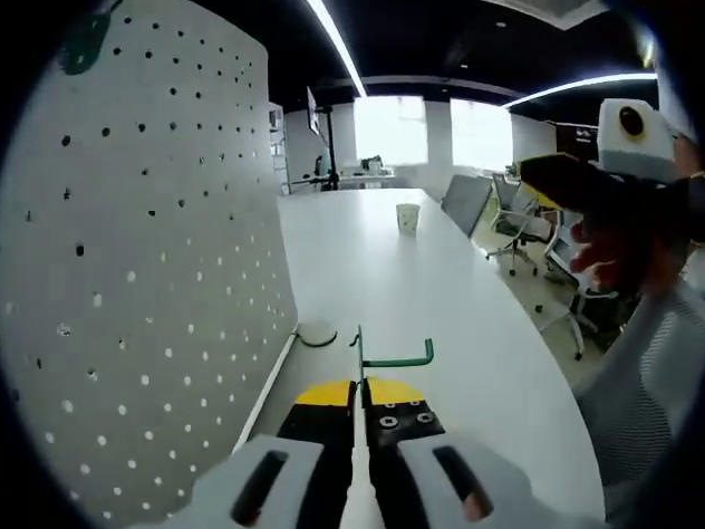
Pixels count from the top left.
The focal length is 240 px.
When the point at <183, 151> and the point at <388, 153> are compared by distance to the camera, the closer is the point at <183, 151>.
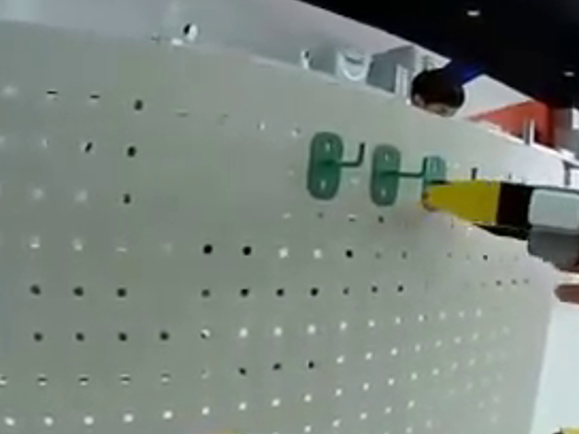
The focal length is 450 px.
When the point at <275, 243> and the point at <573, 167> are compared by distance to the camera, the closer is the point at <275, 243>.
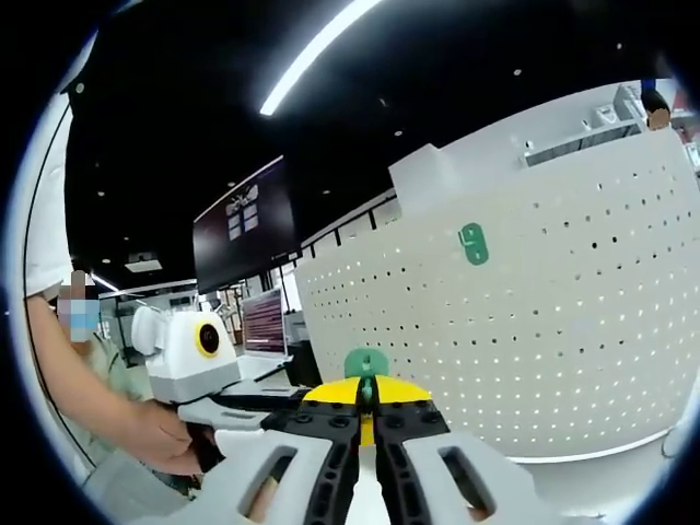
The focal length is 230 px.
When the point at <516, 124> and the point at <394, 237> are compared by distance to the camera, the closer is the point at <394, 237>.
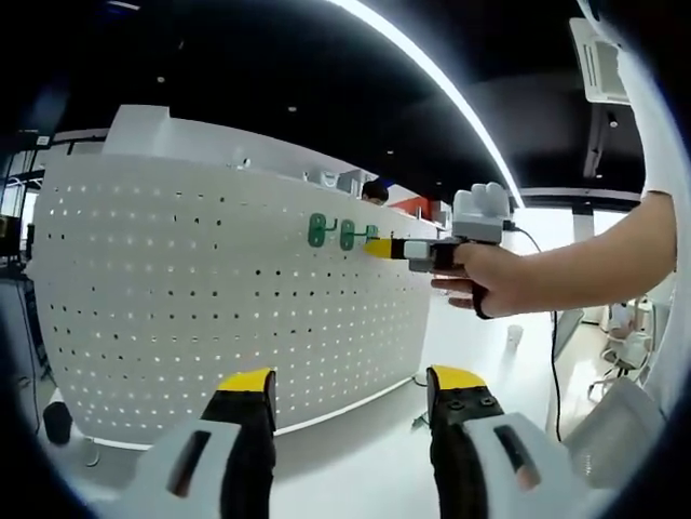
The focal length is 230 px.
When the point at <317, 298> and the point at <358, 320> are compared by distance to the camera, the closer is the point at <317, 298>.
